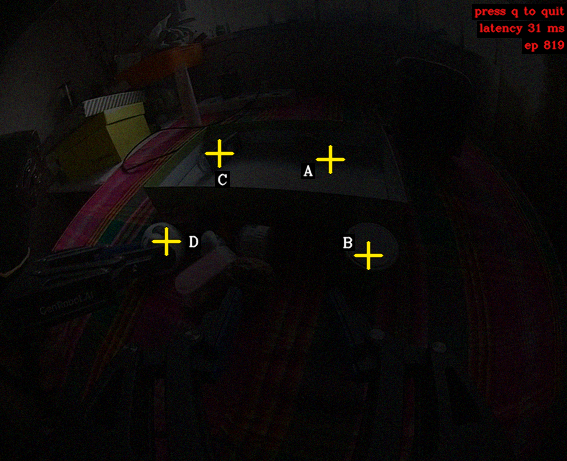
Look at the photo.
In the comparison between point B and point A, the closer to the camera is point B.
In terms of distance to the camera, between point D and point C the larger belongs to point C.
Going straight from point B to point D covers 14 centimeters.
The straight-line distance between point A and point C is 13 centimeters.
